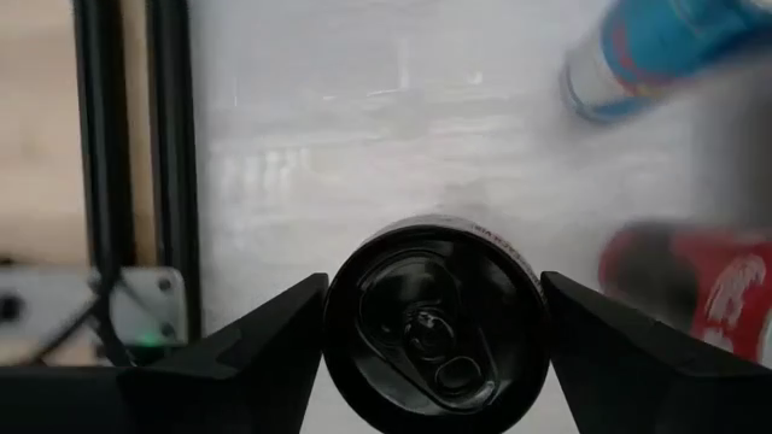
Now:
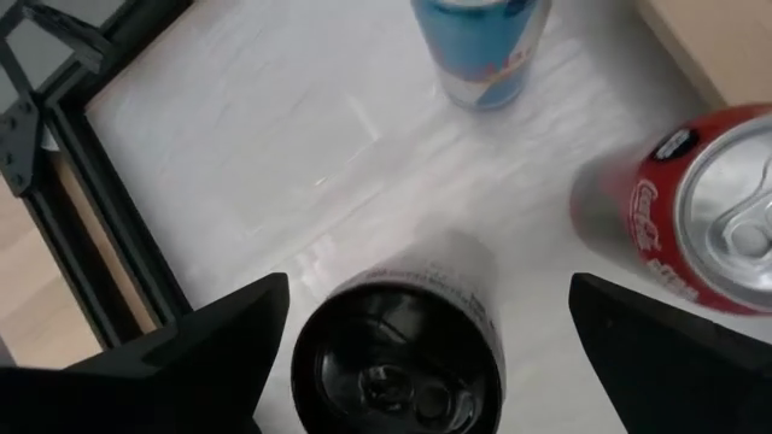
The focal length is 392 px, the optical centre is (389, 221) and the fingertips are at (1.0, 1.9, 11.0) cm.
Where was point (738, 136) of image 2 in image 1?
out of view
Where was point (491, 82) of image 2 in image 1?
[632, 94]
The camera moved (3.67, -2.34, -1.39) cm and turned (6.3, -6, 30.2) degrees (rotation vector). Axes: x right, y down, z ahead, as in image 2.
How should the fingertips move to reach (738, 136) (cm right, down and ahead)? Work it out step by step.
Match in image 1: out of view, so can't triangulate
Estimated depth ≈ 10.5 cm
Right of the camera ≈ 9.5 cm
Down from the camera ≈ -2.3 cm
From the fingertips = (right, down, depth) - fingertips = (9.5, -2.3, 10.5) - (1.0, 1.9, 11.0) = (8.5, -4.2, -0.5) cm
Between the fingers? no
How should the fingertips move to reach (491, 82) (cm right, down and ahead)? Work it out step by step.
Match in image 1: (632, 94)
Lens distortion: small
Corrected for the turn = (632, 94) rotated by (-6.3, 6, -30.2) degrees = (588, 17)
Disparity in x = 588 - 491 = 97 px
Pixels from centre = 588 - 389 = 199 px
Depth = (focal length · move right - pixels from centre · move ahead) / disparity = (392 · 3.67 - 199 · (-1.39)) / 97 = (1438.64 - (-276.61)) / 97 = 1715.25 / 97 = 17.7 cm
Right of the camera = (x - centre x) · depth / focal length = (491 - 389) · 17.7 / 392 = 4.6 cm
Down from the camera = (y - centre y) · depth / focal length = (82 - 221) · 17.7 / 392 = -6.3 cm
From the fingertips = (right, down, depth) - fingertips = (4.6, -6.3, 17.7) - (1.0, 1.9, 11.0) = (3.6, -8.2, 6.7) cm
Between the fingers? no
